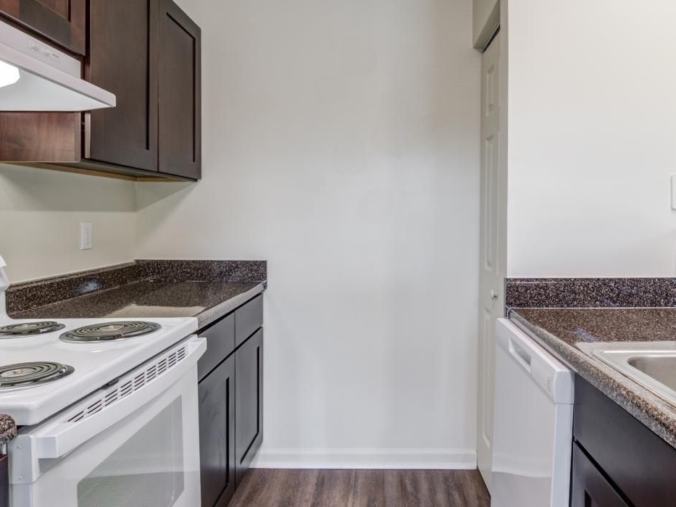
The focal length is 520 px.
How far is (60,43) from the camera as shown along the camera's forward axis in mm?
1336

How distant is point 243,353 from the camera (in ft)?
6.78

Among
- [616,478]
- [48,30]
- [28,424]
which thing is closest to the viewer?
[28,424]

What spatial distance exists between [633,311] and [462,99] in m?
1.18

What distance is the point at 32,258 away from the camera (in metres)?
1.68

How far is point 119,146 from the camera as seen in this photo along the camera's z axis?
5.19ft

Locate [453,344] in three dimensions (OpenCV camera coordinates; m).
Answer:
(0.53, 0.42, 2.40)

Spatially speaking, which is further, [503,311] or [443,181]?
[443,181]

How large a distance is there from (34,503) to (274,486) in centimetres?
161

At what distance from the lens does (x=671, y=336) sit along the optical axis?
1265mm

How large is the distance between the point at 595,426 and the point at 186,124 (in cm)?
185

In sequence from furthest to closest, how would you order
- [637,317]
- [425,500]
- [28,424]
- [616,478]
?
[425,500], [637,317], [616,478], [28,424]

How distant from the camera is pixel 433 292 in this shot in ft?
7.85

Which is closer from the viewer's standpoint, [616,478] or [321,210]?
[616,478]

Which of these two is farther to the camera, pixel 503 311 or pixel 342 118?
pixel 342 118

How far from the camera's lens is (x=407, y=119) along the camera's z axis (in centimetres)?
236

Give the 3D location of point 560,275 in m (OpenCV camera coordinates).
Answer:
(0.73, 0.07, 1.72)

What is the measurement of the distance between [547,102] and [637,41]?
1.10ft

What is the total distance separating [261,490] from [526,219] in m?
1.55

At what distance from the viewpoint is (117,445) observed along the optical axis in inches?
39.9

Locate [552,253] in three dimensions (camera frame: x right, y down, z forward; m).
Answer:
(0.70, 0.00, 1.72)

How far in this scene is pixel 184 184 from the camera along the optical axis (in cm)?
241

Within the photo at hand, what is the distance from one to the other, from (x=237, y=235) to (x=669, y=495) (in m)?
1.95
